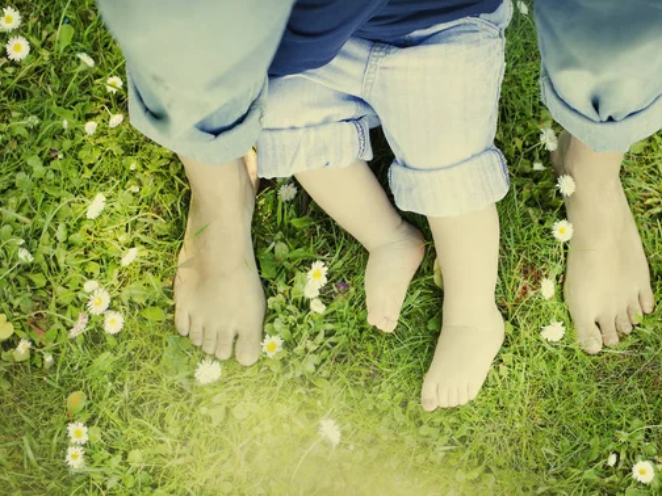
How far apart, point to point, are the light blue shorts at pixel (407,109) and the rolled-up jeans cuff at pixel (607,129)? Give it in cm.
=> approx 21 centimeters
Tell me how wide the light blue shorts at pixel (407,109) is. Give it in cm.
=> About 25 centimeters across.
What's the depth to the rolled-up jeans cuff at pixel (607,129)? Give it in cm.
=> It's about 109 centimeters away.
